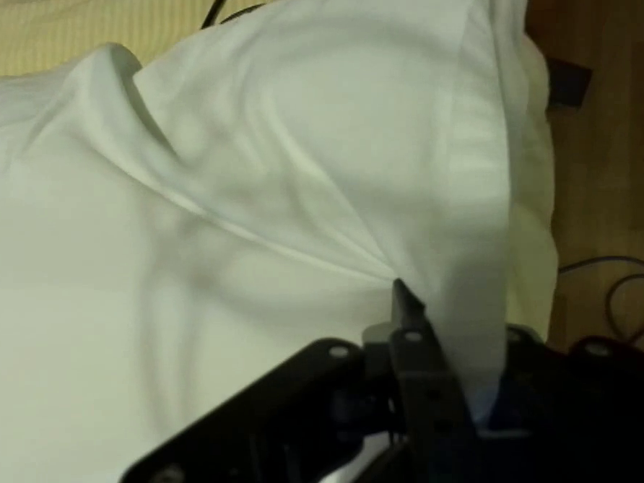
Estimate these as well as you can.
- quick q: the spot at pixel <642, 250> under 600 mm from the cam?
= no
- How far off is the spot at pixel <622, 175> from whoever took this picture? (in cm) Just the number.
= 114.7
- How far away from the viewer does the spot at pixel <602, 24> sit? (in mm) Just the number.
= 1145
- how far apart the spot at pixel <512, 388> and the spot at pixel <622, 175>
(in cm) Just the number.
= 122.6
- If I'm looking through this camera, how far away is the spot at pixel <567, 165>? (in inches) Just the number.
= 46.4
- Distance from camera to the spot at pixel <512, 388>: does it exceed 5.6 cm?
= yes
